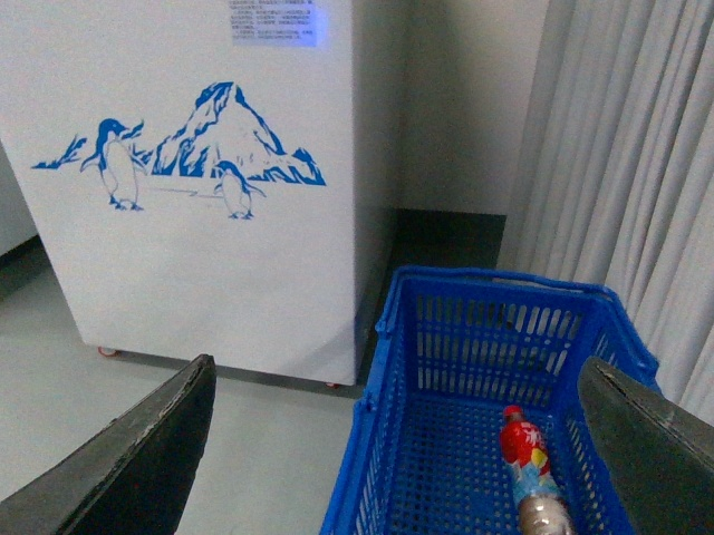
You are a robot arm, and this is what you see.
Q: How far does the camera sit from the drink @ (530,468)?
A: 58.6 centimetres.
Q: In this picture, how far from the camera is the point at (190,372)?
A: 9.0 centimetres.
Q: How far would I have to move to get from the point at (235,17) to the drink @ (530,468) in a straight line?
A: 65.6 centimetres.
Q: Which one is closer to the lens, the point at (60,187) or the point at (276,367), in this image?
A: The point at (60,187).
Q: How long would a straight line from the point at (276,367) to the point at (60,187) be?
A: 41.3 centimetres.
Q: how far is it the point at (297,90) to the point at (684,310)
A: 49.9 centimetres.
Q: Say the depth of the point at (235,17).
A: 47.6 centimetres.
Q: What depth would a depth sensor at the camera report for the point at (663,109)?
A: 47.4 centimetres.
